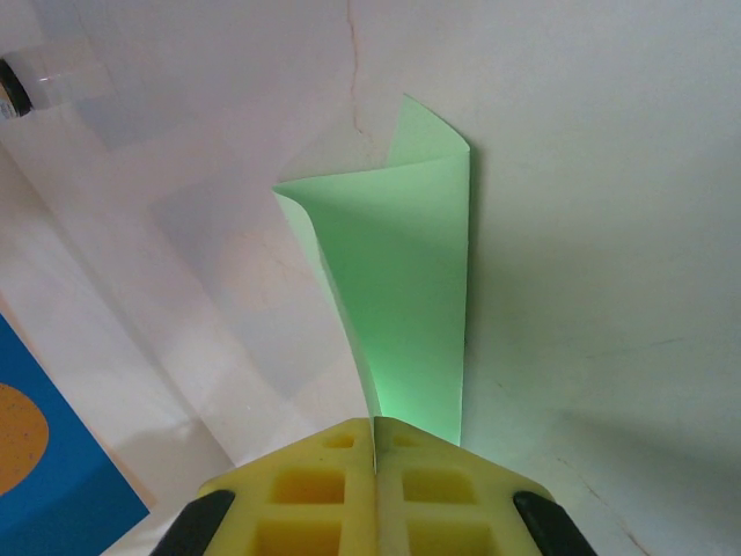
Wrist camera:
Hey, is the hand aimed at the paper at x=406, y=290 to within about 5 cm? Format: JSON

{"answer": true}

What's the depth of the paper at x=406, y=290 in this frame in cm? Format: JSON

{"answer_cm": 12}

